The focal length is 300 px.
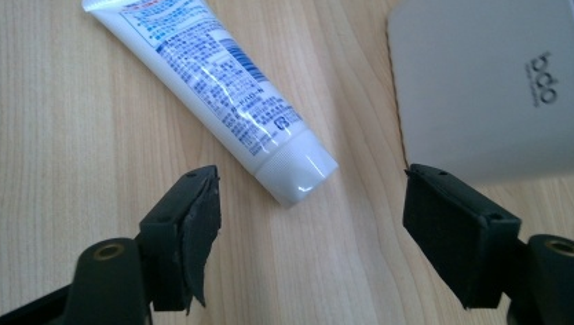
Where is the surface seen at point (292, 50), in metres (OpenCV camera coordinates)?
(0.004, -0.075, 0.200)

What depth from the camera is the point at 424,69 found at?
0.622 feet

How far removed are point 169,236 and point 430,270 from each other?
18.7cm

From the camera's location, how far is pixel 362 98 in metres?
0.209

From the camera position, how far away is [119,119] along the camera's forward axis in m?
0.160

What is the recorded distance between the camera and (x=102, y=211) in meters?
0.149

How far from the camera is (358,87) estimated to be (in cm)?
21.0

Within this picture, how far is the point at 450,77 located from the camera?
0.558ft

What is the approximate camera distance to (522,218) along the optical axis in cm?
23.1

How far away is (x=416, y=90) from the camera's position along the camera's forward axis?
19.6 cm

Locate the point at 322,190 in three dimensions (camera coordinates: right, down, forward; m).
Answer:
(0.022, 0.018, 0.186)

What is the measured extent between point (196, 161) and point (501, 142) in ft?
0.514

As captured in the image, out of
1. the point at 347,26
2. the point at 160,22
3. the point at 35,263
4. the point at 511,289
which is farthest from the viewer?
the point at 347,26

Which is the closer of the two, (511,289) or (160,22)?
(511,289)

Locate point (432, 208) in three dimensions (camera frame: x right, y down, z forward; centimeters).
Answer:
(4.1, 1.3, 8.3)

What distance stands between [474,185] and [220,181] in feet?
0.472

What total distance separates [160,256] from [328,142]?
0.472 ft

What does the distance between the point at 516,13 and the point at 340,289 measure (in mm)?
167

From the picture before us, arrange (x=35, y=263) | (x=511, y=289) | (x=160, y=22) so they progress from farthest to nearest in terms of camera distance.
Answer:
(x=160, y=22) → (x=35, y=263) → (x=511, y=289)

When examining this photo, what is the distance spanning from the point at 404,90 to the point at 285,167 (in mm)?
116

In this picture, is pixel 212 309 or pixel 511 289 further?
pixel 212 309

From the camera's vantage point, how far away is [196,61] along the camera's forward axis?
0.492 ft

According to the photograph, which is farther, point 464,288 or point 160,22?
point 160,22
